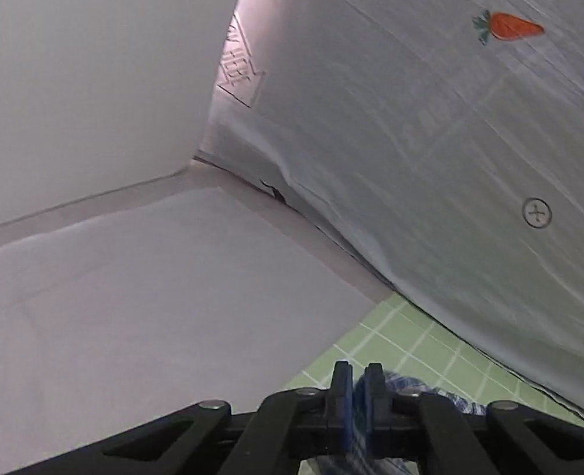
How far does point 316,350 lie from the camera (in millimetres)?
355

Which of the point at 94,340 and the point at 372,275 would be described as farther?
the point at 372,275

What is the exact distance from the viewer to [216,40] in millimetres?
470

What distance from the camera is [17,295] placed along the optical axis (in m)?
0.299

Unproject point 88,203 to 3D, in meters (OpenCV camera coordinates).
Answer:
(-0.216, -0.038, 0.427)

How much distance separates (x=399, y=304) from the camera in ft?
1.469

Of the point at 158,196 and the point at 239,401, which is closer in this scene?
the point at 239,401

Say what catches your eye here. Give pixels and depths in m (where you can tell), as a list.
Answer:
- plain white cloth (96, 300): 0.325 m
- green grid mat (418, 353): 0.384 m
- pale printed sheet (564, 89): 0.319 m
- blue-and-white plaid shirt (371, 470)

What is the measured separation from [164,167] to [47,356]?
29.8 cm

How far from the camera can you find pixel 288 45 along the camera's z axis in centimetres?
48.6

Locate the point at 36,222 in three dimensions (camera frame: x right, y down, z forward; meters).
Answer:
(-0.252, -0.019, 0.377)

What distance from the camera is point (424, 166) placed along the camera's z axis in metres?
0.428

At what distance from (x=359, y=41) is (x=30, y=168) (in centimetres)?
35.9

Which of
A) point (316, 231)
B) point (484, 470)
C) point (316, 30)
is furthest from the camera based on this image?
point (316, 231)

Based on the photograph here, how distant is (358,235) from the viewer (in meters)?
0.497

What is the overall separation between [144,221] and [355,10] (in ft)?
1.027

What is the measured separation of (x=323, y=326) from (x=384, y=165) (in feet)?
0.617

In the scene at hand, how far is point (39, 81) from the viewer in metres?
0.334
